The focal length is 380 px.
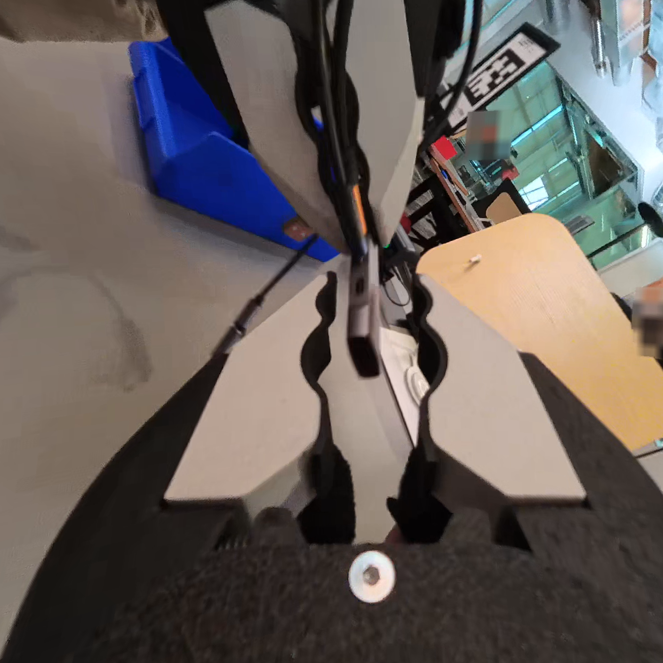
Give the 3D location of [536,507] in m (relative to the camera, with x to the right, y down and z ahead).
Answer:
(0.034, 0.029, 0.059)

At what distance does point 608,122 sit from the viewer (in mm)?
4407

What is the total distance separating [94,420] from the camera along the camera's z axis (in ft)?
0.866

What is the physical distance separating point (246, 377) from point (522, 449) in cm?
6.0

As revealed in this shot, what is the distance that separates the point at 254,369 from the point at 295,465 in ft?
0.096

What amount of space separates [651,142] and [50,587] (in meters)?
6.088

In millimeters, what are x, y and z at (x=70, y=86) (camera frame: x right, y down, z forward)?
(-250, -239, 396)

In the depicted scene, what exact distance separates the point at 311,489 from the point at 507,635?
4.0 cm

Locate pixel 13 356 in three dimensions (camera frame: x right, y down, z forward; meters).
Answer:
(-0.184, 0.015, 0.251)

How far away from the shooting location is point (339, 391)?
1.523 feet

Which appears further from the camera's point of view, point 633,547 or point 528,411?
point 528,411

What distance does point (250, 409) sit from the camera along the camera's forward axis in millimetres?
82

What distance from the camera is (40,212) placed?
30.9 centimetres

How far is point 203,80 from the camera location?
135 millimetres

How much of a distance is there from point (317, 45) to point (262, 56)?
0.025 meters

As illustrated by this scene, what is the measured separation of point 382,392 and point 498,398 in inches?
18.41

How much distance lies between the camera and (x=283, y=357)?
9.5 cm

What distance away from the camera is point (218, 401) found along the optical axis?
8.5cm

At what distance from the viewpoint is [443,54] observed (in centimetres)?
13.9

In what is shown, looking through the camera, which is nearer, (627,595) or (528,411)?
(627,595)
